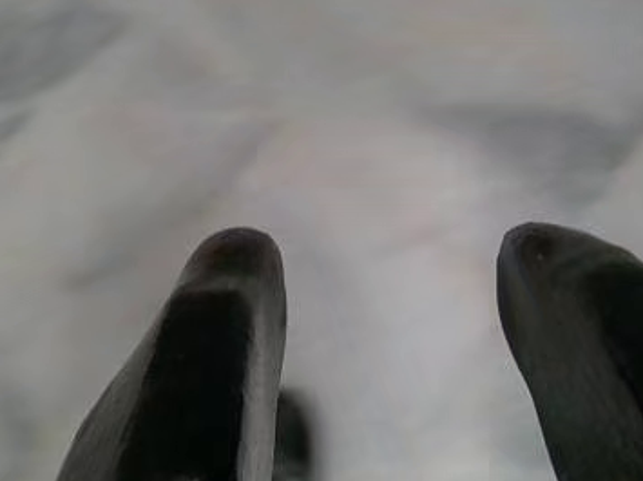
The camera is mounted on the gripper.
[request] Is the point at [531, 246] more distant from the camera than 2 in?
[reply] yep
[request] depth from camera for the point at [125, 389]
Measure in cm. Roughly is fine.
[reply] Depth: 7 cm.
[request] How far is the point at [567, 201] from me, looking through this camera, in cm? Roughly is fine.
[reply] I'd say 67 cm.
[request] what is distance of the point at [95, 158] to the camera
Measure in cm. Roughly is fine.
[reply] Its depth is about 71 cm.
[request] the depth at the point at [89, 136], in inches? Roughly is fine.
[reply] 28 in from the camera.
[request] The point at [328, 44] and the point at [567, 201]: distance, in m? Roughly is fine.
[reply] I get 0.28 m.
